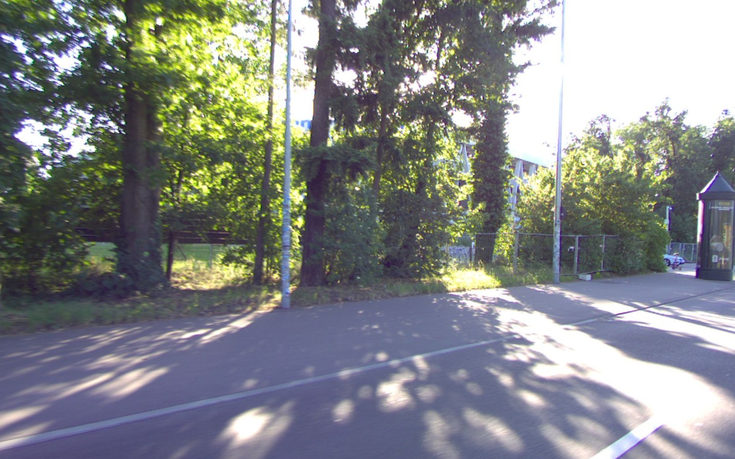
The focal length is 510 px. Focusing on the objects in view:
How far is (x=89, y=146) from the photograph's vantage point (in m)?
12.1

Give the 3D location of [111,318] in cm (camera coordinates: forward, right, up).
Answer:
(893, -475, -158)

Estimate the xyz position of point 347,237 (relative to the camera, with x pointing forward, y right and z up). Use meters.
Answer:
(13.86, -0.56, -0.20)

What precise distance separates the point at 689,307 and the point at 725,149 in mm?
65436

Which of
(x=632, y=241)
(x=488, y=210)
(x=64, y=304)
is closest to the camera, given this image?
(x=64, y=304)

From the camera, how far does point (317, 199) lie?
1431cm

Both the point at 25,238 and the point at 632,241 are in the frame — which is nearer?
the point at 25,238

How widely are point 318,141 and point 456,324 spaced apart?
21.3 ft

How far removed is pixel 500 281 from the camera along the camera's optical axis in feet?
63.1

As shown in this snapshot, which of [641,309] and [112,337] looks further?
[641,309]

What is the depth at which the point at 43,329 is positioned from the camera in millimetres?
8086

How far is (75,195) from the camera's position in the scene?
13606mm

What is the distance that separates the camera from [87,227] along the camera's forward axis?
1356 centimetres

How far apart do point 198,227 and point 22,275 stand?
4661 millimetres

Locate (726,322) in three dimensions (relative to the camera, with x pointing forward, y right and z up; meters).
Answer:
(11.43, 7.43, -1.89)

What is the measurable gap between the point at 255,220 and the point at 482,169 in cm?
1376

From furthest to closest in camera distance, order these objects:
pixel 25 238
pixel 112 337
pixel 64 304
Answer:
1. pixel 25 238
2. pixel 64 304
3. pixel 112 337

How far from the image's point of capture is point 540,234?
1063 inches

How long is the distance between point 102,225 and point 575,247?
21368 mm

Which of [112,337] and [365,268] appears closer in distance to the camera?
[112,337]

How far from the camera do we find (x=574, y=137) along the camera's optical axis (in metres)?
75.1

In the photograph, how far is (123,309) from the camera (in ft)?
30.3

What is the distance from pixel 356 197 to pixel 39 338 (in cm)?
961
